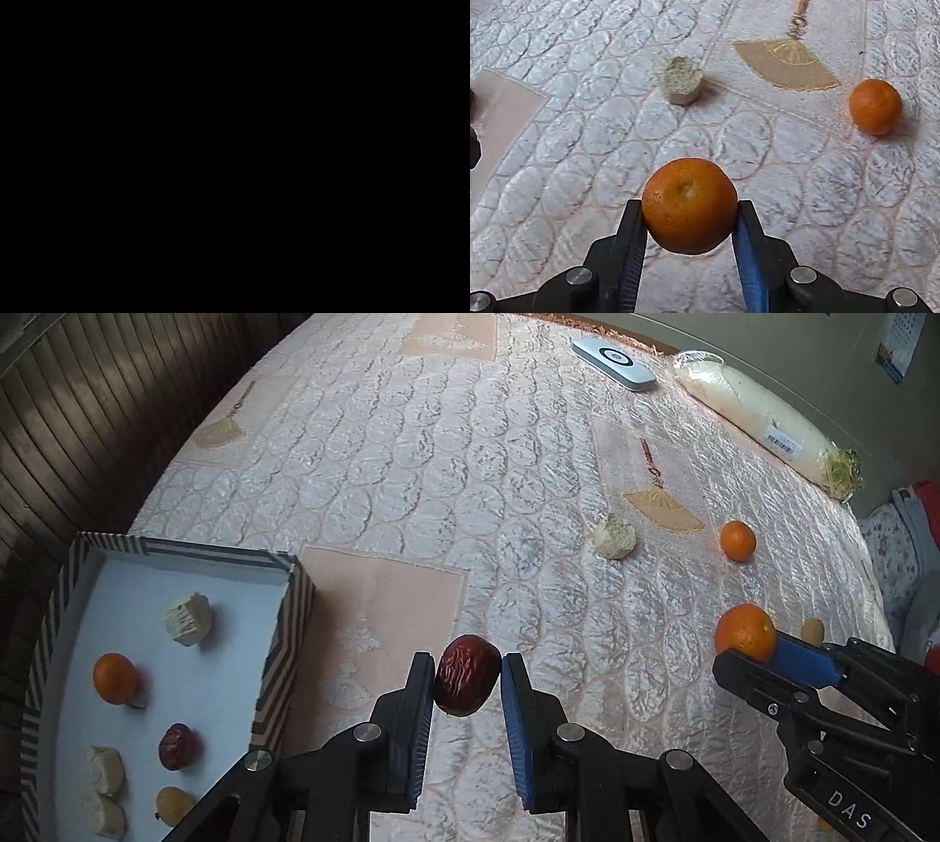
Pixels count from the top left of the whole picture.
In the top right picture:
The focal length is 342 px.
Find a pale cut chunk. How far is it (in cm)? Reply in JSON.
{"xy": [679, 80], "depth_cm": 20.8}
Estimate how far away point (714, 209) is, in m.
0.11
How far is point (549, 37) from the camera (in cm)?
27.7
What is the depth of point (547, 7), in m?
0.31
